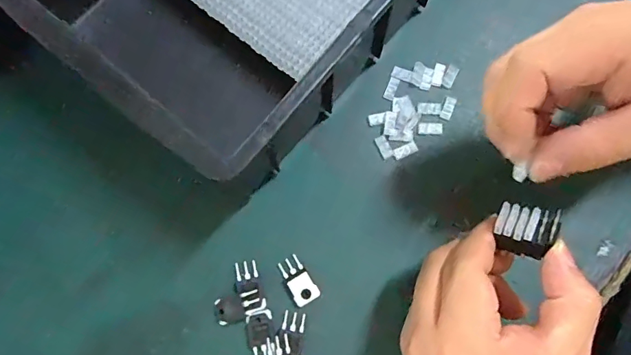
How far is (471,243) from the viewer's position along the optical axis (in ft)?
0.780

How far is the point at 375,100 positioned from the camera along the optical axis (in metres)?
0.322

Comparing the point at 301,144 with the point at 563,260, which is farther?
the point at 301,144

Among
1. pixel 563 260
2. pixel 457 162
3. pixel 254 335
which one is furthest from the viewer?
pixel 457 162

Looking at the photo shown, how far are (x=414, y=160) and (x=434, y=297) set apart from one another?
0.109m

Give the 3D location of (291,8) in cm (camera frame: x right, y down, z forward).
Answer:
(-1.6, -11.2, 30.8)

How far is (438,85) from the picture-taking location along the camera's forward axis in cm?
32.5

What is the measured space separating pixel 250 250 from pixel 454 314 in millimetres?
134

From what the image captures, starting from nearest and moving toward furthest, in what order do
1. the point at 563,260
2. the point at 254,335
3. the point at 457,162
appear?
the point at 563,260, the point at 254,335, the point at 457,162

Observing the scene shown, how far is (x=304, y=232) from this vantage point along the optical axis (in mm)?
301

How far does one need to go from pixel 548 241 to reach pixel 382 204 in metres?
0.106

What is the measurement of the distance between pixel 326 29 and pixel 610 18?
159 millimetres

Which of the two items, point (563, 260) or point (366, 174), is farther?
point (366, 174)

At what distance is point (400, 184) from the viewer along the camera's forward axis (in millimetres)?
309

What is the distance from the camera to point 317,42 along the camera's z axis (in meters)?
0.300

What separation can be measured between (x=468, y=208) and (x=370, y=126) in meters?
0.084

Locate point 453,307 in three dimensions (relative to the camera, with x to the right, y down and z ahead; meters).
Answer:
(0.065, 0.061, 0.219)

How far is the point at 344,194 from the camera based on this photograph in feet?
1.017

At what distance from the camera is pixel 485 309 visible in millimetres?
216

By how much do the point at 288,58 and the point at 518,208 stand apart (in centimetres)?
16.5

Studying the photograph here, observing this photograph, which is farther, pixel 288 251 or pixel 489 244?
pixel 288 251

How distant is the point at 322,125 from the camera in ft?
1.046

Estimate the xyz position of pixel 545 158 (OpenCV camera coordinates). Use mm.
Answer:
(111, -9, 223)
